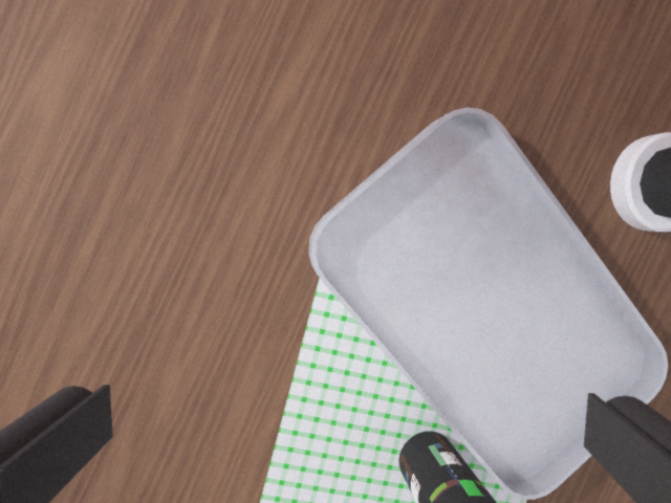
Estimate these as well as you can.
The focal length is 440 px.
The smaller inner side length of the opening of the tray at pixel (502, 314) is 7 inches.
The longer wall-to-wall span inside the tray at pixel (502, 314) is 13 inches.
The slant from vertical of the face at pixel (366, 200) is 90°.
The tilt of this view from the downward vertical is 10°.
